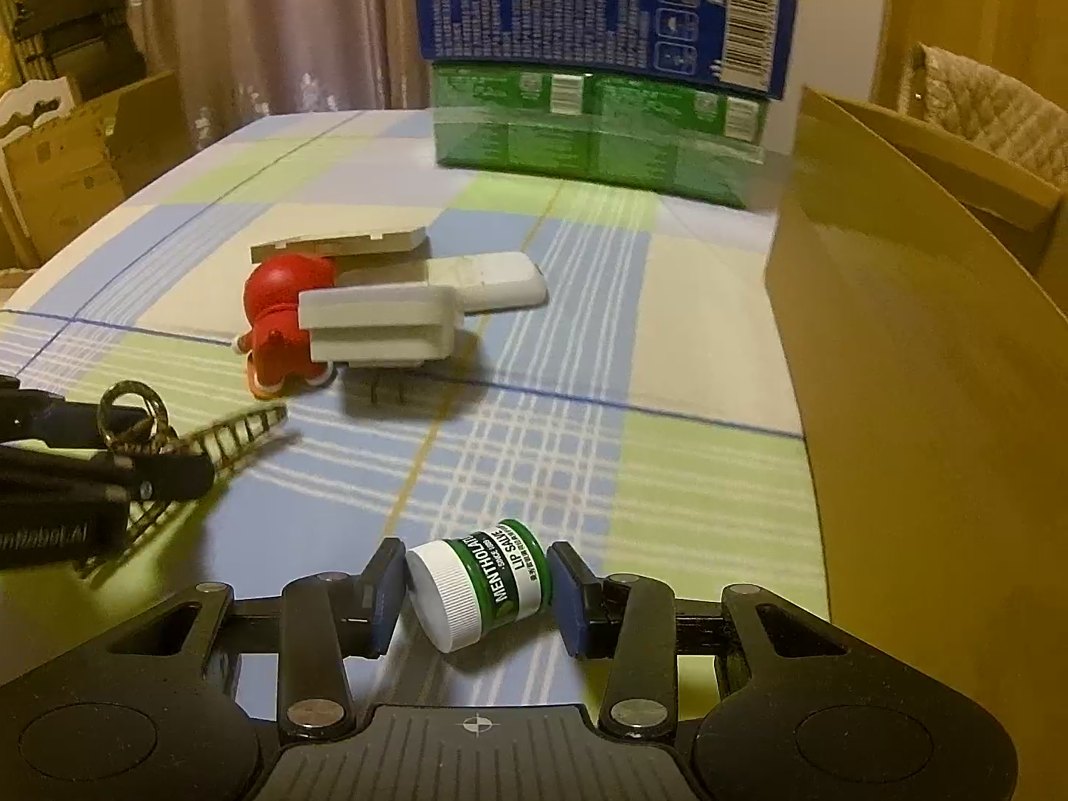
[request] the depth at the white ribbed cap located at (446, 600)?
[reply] 12.1 centimetres
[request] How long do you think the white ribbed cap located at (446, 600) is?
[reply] 2.6 centimetres
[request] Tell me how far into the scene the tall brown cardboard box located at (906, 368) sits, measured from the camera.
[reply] 12.4 centimetres
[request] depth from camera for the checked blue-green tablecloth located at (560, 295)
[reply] 29.1 centimetres
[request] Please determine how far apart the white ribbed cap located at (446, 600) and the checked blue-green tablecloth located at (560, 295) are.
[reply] 20.8 centimetres
